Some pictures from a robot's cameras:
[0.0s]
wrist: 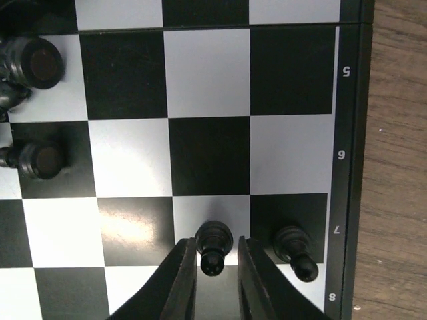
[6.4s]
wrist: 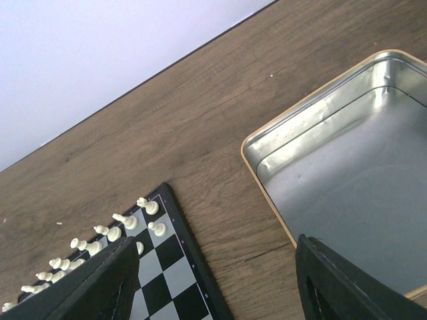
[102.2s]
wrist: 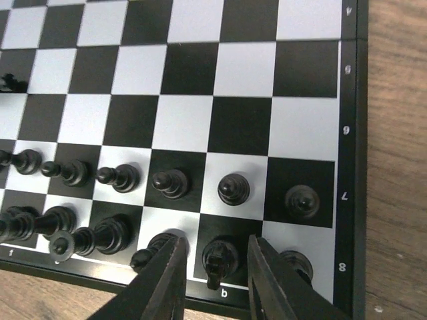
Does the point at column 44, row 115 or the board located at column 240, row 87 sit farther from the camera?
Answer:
point at column 44, row 115
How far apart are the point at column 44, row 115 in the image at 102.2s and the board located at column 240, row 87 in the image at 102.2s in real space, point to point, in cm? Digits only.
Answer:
12.4
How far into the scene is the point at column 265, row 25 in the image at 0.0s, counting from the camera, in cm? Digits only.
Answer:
9.4
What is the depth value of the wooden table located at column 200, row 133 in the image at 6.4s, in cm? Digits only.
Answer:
39.4
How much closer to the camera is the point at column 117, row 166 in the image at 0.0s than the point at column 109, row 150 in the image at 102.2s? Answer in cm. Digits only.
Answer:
4.5
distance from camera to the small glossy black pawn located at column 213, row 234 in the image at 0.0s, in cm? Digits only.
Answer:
10.1
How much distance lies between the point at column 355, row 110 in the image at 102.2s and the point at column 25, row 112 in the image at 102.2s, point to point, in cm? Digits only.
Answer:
19.5
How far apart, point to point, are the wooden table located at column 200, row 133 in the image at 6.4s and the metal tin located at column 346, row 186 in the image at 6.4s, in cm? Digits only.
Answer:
21.4
